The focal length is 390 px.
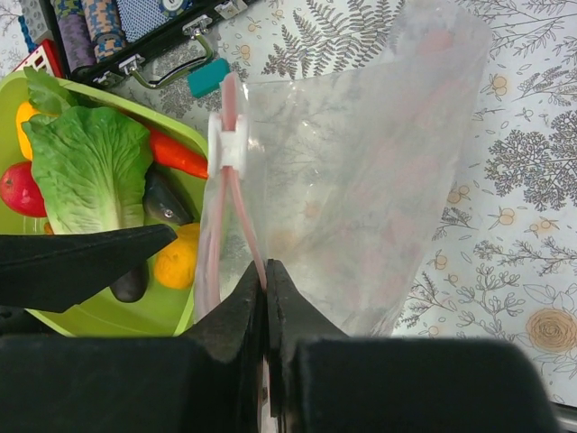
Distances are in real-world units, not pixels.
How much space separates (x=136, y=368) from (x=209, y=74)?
17.51 inches

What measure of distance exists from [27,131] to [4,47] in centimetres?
32.2

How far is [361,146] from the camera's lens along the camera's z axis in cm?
39.3

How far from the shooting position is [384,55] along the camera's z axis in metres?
0.38

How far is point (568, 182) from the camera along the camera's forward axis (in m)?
0.34

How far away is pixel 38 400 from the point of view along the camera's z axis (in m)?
0.03

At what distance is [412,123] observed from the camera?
1.229 ft

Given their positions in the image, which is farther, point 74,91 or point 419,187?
point 74,91

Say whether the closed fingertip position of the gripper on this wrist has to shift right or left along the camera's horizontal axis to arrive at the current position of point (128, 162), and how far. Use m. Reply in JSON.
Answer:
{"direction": "left", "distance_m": 0.157}

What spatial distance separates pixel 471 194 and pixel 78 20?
485 millimetres

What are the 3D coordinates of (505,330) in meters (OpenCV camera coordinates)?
(0.198, 0.104, 0.362)

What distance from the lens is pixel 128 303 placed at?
0.49 meters

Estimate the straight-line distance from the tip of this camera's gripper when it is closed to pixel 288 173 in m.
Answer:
0.28

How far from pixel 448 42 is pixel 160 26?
0.30 metres

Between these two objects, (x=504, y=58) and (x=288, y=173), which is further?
(x=288, y=173)

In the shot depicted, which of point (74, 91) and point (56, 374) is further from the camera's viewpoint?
point (74, 91)

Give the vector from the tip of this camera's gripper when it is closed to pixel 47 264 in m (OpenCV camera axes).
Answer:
(-0.096, 0.001, 0.013)

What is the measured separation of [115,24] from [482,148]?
0.42 m

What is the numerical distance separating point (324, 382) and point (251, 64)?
1.443ft

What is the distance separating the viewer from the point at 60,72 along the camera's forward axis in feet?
1.60

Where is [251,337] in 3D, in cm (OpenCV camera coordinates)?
(-0.8, 2.4, 7.8)

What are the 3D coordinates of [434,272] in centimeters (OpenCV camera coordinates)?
(13.9, 5.4, 38.0)

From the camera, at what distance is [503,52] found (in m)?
0.35

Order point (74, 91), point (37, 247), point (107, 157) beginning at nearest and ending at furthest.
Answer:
point (37, 247)
point (107, 157)
point (74, 91)

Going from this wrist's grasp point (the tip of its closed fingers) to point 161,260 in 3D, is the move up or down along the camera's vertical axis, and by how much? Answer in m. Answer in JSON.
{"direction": "down", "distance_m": 0.027}

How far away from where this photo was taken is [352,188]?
396 mm

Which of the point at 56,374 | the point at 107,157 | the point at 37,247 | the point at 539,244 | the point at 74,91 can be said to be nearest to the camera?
the point at 56,374
